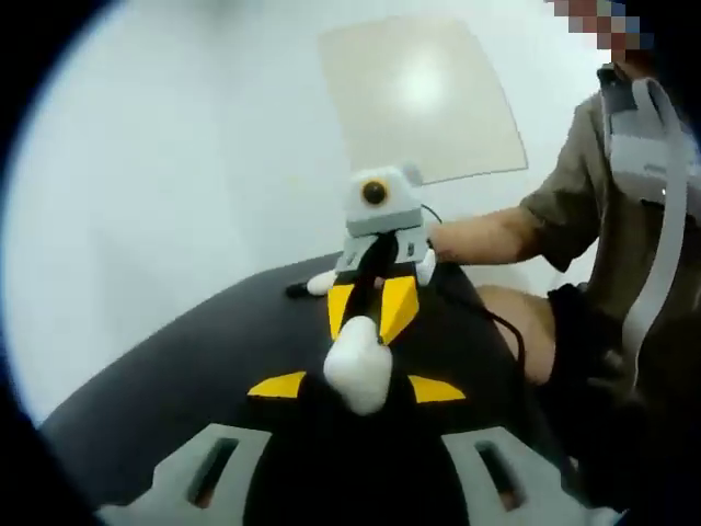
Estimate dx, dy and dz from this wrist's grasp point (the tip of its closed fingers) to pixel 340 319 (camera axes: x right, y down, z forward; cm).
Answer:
(-1.0, -1.8, 2.9)

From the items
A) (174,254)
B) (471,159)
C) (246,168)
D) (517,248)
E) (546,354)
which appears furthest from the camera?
(246,168)

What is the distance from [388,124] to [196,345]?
0.768 meters

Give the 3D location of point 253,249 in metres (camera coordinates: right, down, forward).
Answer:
(-0.426, -0.087, 0.870)

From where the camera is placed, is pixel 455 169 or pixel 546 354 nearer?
pixel 546 354

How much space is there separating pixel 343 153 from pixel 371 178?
0.577 metres

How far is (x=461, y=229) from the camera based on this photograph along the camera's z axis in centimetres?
30.4

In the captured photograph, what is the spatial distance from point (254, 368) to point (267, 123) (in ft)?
2.864

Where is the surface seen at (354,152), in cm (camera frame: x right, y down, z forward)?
(-1.4, -38.6, 69.0)

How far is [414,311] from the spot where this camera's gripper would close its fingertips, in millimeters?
56

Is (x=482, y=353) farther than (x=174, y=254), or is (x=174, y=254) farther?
(x=174, y=254)

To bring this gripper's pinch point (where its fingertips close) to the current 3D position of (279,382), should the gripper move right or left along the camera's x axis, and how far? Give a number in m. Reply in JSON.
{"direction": "left", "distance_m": 0.033}

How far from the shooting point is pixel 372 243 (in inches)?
9.05

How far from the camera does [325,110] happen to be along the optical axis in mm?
660

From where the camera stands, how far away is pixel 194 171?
24.50 inches

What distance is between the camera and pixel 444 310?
201 mm

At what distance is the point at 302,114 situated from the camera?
26.65 inches

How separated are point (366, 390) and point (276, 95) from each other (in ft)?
3.212

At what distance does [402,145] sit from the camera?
65.3 centimetres

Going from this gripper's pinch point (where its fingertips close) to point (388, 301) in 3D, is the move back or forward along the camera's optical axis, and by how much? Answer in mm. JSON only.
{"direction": "forward", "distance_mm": 26}

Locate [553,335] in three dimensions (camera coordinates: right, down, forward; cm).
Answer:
(25.9, 8.6, 21.8)

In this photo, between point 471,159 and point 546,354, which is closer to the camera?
point 546,354

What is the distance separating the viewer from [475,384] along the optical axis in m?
0.108

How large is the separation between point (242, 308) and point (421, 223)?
1.162 ft

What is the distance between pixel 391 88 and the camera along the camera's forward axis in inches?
23.38

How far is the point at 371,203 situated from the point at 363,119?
24.07 inches

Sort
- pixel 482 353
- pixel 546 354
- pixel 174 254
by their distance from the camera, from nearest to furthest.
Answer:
pixel 482 353, pixel 546 354, pixel 174 254
